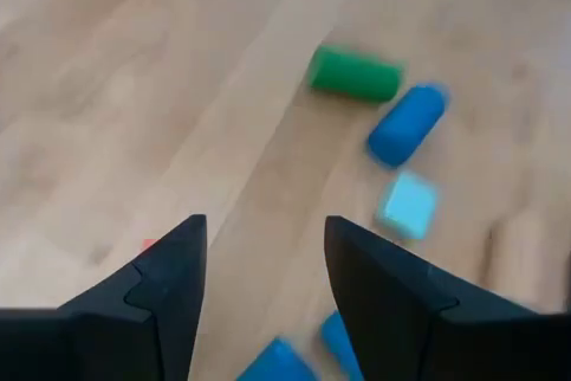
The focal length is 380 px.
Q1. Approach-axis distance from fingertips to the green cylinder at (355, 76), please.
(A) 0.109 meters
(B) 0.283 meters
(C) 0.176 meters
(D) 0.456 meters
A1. C

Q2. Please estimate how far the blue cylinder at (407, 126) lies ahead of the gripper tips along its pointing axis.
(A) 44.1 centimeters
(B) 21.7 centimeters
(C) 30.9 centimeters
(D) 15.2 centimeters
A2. D

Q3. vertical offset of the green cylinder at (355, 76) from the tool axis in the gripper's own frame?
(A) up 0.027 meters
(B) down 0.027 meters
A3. A

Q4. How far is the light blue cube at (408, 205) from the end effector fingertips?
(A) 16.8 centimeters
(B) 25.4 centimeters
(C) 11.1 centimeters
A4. A

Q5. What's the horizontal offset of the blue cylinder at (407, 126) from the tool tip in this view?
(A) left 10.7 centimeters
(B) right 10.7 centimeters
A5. B

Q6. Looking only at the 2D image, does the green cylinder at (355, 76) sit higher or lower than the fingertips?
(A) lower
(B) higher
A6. B

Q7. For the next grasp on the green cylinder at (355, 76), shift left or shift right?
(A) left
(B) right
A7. B

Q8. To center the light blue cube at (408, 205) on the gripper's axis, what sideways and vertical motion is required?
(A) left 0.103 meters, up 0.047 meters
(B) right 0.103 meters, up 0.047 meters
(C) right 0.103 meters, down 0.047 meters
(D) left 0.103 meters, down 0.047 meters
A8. C

